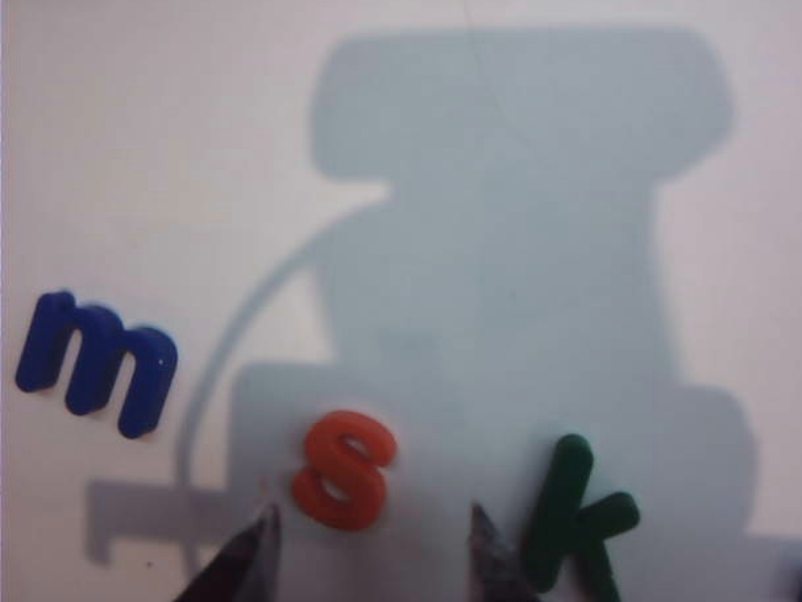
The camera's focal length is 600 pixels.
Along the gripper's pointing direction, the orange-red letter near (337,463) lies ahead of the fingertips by 2.4 cm.
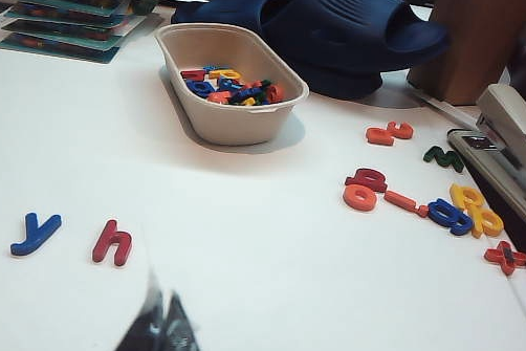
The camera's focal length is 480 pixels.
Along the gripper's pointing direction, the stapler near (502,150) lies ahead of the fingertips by 27.8 cm.
